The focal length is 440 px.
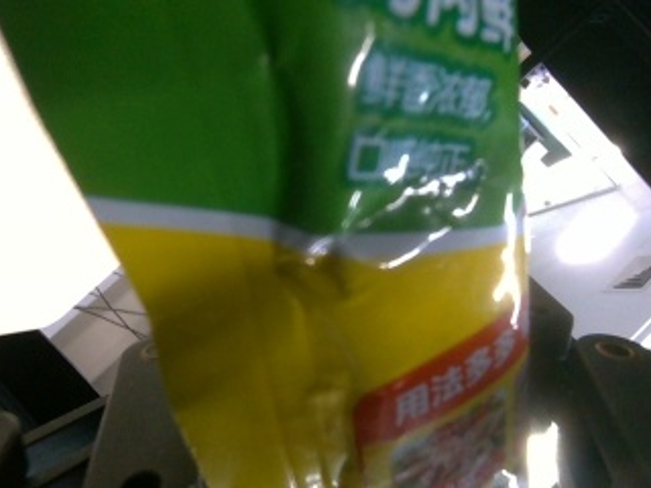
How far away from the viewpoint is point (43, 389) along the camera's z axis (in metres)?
1.12

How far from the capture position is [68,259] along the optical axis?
1.387 ft

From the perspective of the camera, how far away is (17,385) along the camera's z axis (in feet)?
3.59

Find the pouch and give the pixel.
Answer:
(326,253)

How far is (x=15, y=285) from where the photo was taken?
1.296ft

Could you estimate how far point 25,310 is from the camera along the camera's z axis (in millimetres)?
448

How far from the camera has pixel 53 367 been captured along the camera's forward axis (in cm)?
117.5
